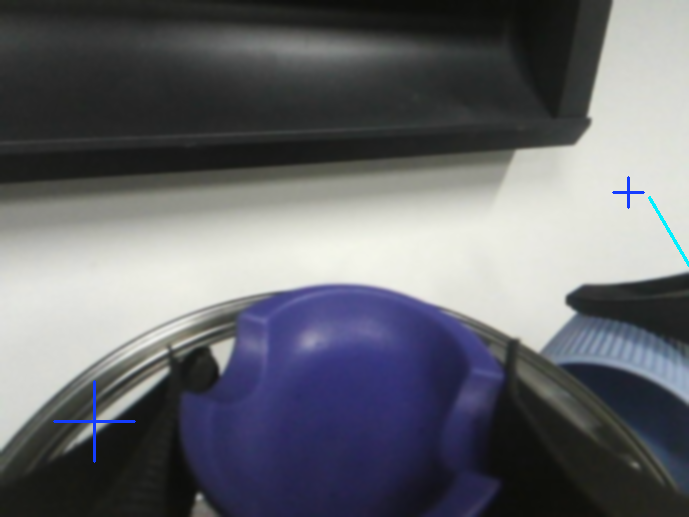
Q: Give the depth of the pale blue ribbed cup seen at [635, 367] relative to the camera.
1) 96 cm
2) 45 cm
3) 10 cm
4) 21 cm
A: 4)
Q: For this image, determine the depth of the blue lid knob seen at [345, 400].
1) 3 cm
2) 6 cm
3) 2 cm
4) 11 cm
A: 4)
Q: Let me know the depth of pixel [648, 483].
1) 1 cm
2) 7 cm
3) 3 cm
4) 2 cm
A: 2)
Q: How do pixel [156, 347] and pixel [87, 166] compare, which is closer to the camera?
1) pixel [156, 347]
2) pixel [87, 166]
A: 1)
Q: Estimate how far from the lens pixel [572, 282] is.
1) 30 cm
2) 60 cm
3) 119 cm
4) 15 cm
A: 2)
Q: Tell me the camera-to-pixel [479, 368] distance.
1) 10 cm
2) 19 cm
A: 1)
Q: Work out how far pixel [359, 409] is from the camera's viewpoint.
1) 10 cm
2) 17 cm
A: 1)
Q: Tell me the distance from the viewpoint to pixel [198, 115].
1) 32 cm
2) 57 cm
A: 1)
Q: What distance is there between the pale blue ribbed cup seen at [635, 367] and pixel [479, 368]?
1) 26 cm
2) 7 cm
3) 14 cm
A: 3)
